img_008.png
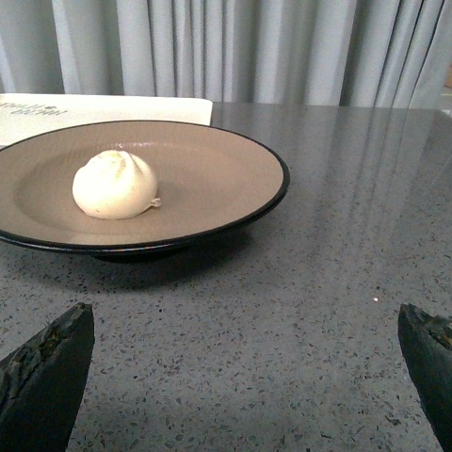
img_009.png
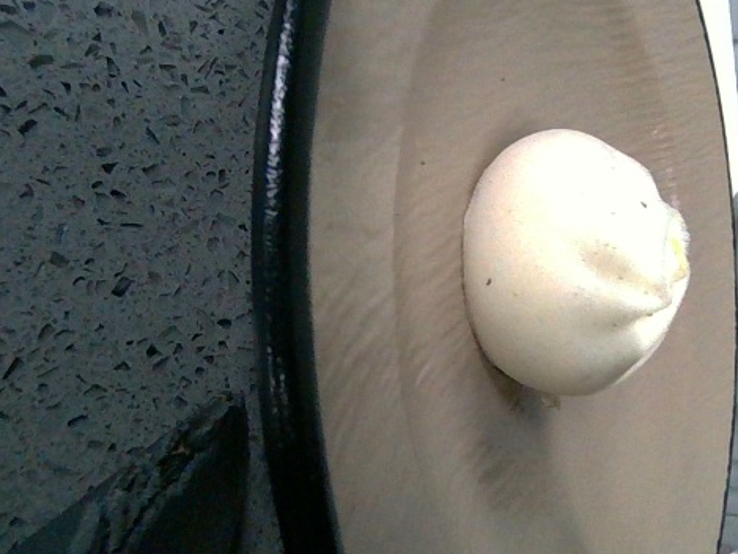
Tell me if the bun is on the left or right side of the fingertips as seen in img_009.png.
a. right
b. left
a

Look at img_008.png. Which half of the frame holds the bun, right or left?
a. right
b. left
b

